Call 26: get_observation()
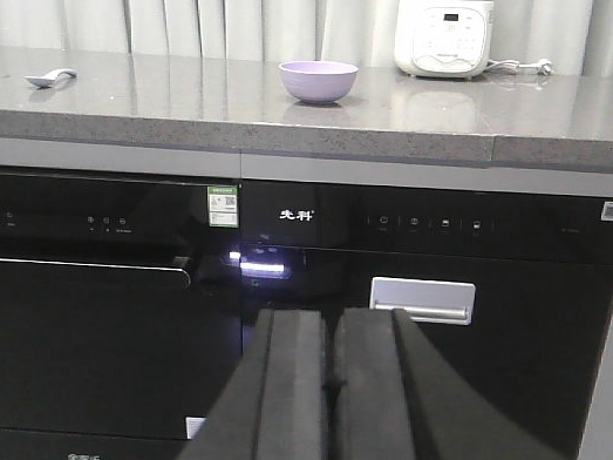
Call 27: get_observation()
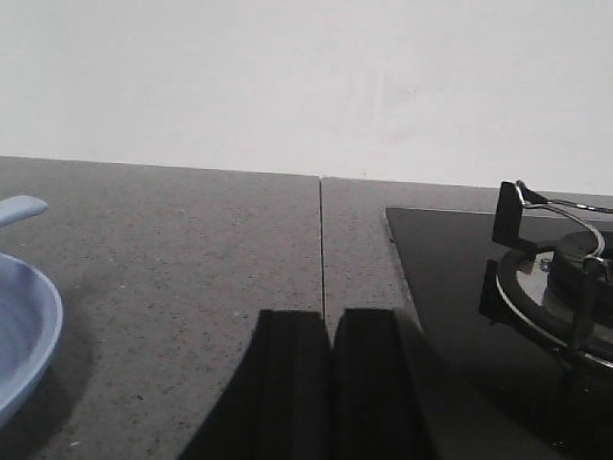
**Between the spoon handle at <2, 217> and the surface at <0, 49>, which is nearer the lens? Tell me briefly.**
The spoon handle at <2, 217> is nearer.

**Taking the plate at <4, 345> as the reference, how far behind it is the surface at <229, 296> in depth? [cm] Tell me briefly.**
8.0 cm behind.

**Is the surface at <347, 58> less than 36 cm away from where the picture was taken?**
No

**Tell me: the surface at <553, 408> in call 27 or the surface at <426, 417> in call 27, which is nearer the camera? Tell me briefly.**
the surface at <426, 417> in call 27

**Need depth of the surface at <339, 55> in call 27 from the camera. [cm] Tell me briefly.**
Close to 59.5 cm.

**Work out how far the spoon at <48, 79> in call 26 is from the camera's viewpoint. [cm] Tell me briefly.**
The spoon at <48, 79> in call 26 sits about 99.4 cm away.

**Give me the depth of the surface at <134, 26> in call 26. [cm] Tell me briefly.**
Maybe 141.1 cm.

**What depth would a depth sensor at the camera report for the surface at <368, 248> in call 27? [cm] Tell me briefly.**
Around 47.0 cm.

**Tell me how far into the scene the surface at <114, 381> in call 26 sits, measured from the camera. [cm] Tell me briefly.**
It's 103.8 cm away.

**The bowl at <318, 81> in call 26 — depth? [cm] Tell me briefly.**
Somewhere near 90.8 cm.

